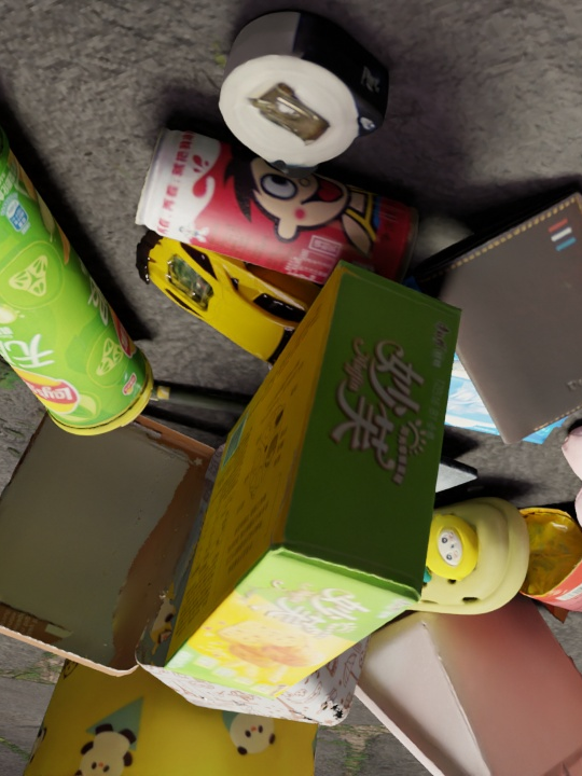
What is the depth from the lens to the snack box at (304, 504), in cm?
51.3
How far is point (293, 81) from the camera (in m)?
0.426
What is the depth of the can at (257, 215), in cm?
49.9
